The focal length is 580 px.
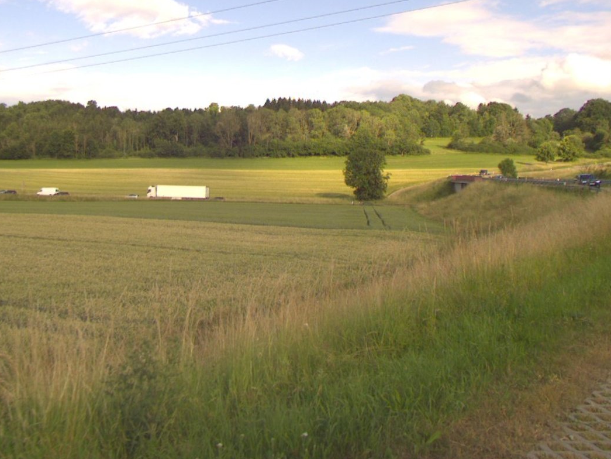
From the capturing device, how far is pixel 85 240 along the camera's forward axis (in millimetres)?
39238

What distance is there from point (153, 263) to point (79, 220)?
33997 millimetres

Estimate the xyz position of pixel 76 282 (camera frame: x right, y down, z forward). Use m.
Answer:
(-9.91, 2.29, 24.17)

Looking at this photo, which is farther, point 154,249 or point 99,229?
point 99,229

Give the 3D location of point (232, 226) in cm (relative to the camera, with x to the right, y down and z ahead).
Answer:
(-770, -23, 6120)

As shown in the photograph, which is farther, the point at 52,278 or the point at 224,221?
the point at 224,221

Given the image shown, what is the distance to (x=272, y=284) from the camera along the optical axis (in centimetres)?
2712

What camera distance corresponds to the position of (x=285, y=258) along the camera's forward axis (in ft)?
117

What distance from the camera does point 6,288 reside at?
21799 millimetres

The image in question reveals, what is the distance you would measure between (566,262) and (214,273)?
781 inches

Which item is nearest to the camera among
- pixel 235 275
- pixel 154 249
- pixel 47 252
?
pixel 235 275

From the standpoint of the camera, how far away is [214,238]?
1907 inches

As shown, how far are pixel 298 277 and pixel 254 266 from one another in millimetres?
3397

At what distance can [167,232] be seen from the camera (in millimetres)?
51798

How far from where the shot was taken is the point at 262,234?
5700 cm

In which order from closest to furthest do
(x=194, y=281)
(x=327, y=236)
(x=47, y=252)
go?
(x=194, y=281) → (x=47, y=252) → (x=327, y=236)

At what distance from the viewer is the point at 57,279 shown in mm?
24409

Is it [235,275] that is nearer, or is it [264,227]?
[235,275]

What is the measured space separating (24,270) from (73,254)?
20.2ft

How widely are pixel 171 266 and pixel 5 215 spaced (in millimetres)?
47899

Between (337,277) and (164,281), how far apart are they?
881 centimetres

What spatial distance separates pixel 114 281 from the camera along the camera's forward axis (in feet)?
82.9

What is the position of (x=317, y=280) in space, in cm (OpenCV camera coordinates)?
(44, 234, 2899)
